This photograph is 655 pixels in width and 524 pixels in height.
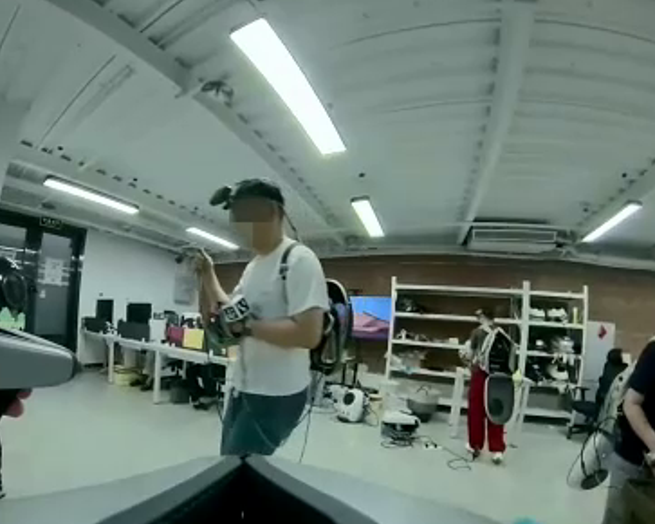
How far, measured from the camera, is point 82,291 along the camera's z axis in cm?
360.6

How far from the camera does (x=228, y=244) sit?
15.544 feet

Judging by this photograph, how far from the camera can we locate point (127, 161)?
2584 millimetres

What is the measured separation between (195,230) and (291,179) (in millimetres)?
1970

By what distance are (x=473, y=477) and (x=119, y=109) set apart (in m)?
4.316

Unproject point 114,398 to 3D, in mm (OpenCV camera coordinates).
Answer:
(-2651, 1674, 2457)

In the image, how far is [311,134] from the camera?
192.3 cm

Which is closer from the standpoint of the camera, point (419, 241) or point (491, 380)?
point (491, 380)

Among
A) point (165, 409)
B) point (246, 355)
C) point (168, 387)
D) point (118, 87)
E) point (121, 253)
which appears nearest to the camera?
point (246, 355)

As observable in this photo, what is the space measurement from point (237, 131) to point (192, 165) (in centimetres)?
100.9

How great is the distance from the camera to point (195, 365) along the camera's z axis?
294.4 cm

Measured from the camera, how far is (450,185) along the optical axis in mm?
3332

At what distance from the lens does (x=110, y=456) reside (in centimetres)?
129.7

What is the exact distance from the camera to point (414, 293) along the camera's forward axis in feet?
15.494

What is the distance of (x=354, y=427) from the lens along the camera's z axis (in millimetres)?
2879

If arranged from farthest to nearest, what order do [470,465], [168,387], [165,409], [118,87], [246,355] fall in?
[168,387], [165,409], [470,465], [118,87], [246,355]

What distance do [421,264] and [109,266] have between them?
5.786 metres

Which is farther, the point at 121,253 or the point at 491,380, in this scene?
the point at 121,253

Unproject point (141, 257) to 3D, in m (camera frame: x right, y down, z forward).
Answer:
(-3.791, -0.242, 4.853)

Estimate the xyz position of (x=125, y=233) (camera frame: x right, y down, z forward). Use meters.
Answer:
(-3.530, -0.665, 4.076)

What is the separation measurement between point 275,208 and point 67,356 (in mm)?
965

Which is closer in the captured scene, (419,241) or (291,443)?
(291,443)

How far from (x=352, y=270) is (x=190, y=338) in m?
3.372
